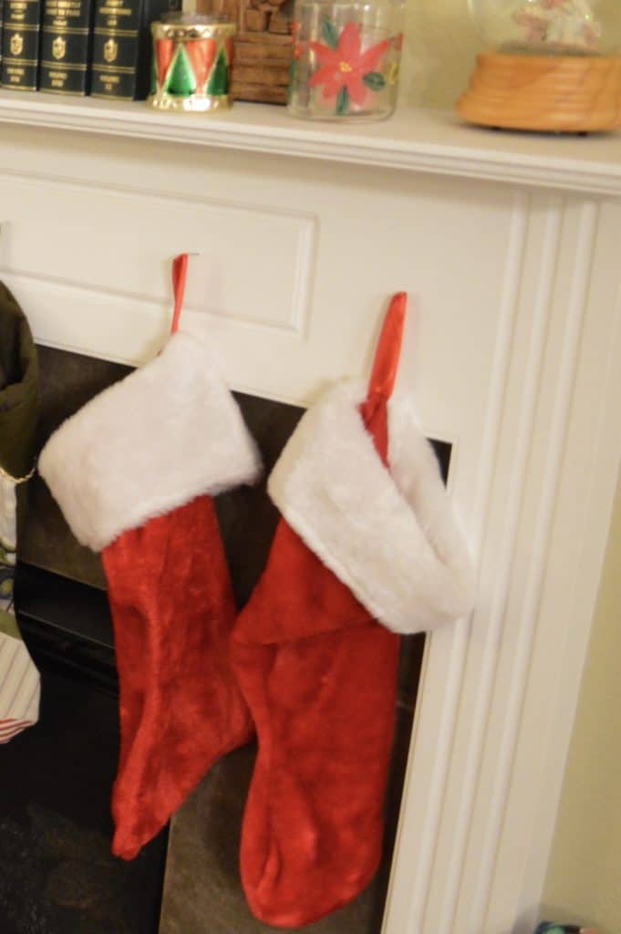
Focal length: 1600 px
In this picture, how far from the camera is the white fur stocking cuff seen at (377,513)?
1.31 m
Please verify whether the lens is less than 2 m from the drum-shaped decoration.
yes
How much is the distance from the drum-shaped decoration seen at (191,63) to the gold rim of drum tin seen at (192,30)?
0.03 m
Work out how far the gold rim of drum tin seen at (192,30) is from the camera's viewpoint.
1.32 m
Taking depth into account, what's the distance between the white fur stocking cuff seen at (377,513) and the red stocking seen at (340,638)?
0.14 m
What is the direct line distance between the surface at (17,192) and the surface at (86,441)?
0.27 m
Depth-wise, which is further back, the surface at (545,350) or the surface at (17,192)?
the surface at (17,192)
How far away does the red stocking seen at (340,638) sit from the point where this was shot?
1.38 m
